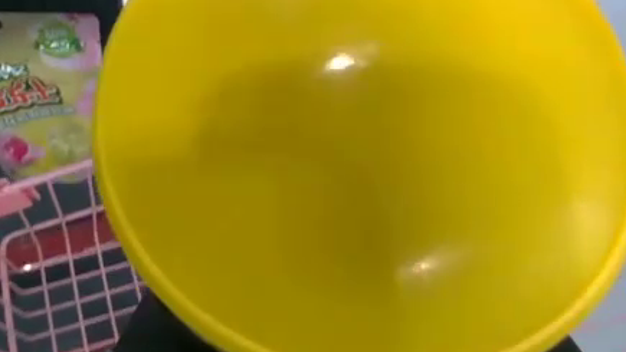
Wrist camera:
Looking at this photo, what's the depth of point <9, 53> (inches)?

Approx. 16.9 inches

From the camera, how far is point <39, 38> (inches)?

Approx. 17.0 inches

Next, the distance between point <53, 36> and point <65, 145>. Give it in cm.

Approx. 13.3 centimeters

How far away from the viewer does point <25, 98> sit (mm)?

Approx. 458 millimeters

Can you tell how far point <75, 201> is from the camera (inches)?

Approx. 21.9 inches

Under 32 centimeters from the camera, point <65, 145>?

Nope

